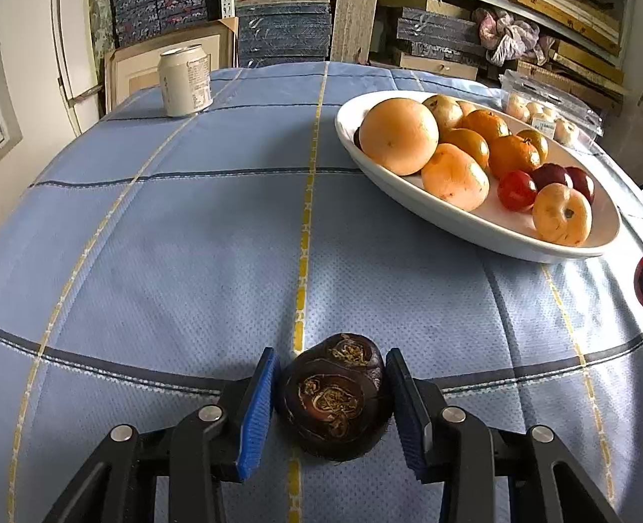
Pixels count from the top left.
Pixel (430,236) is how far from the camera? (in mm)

183 mm

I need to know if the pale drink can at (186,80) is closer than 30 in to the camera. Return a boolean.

true

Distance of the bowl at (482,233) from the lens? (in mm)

139 mm

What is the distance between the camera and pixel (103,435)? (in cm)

9.6 cm

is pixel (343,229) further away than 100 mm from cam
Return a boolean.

true

